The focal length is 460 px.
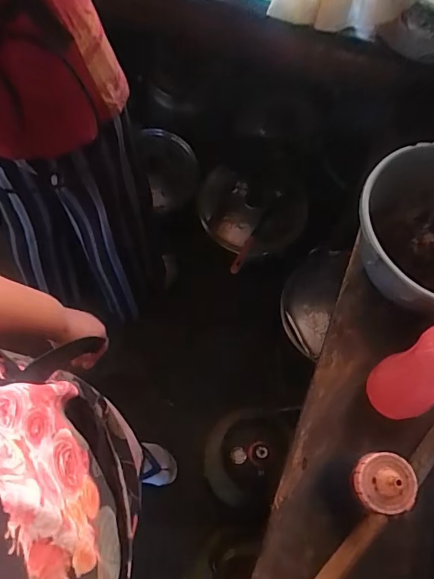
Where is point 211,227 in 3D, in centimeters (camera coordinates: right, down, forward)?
(-1.6, -17.5, 139.8)

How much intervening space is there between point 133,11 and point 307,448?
2.341ft

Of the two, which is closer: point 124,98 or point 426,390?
point 426,390

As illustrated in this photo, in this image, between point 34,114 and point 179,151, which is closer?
point 34,114

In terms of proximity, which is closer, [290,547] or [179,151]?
[290,547]

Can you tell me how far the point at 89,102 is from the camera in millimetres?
664

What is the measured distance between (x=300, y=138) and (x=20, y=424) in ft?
4.334

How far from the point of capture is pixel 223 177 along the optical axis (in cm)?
140.3

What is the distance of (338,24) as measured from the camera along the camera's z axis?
2.341 feet

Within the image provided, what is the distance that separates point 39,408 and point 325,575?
1.336ft

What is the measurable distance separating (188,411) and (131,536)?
0.965 metres

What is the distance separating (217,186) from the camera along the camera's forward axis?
1411 mm

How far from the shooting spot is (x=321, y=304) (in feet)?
3.943

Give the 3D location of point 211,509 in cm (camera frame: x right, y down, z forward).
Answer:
(-1.3, 58.8, 115.9)

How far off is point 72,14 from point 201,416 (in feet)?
3.241

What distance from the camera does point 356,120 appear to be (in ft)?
4.413

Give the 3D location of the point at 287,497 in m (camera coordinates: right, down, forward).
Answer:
(0.089, 0.265, 0.552)

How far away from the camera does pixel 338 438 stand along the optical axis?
0.577 m

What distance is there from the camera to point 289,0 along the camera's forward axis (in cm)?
67.8

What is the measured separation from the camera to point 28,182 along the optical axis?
100.4cm

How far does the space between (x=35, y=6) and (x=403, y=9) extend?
46.0 centimetres

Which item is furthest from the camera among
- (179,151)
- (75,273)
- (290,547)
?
(179,151)

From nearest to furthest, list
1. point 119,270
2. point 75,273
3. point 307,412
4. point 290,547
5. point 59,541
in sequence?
point 59,541, point 290,547, point 307,412, point 119,270, point 75,273
